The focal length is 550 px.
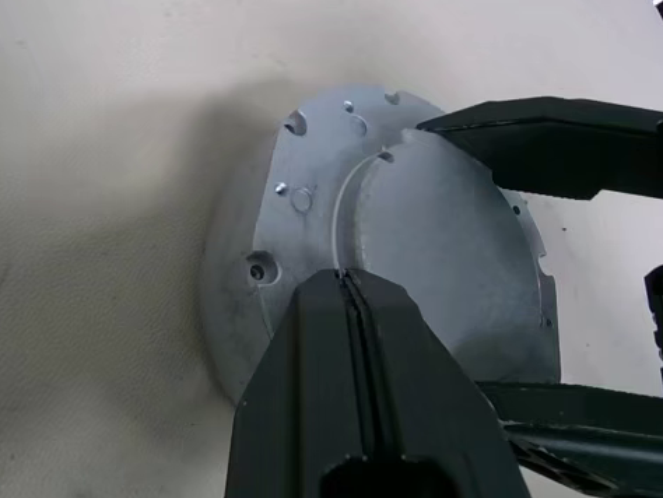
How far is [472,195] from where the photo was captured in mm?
140

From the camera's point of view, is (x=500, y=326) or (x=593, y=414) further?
(x=500, y=326)

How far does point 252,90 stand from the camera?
153 millimetres

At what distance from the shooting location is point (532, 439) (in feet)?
0.312

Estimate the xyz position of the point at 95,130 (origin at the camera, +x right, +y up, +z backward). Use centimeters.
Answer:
(-5.2, 2.6, -11.8)

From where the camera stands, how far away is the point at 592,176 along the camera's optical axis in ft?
0.478

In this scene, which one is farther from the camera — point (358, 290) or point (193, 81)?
point (193, 81)

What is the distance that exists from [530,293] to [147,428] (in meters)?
0.094

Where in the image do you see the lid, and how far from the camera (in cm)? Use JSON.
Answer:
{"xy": [311, 182], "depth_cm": 11.7}

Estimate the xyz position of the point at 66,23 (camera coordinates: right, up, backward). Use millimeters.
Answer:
(-60, 52, -120)

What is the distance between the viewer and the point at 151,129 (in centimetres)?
12.9

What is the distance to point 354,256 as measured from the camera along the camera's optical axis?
0.114 meters

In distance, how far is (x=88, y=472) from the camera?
3.97 inches

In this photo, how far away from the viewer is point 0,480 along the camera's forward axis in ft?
0.300

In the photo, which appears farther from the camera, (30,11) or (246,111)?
(246,111)

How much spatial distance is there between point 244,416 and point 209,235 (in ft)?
0.230

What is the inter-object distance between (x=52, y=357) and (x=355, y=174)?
0.072 meters

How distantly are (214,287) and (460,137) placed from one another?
72mm
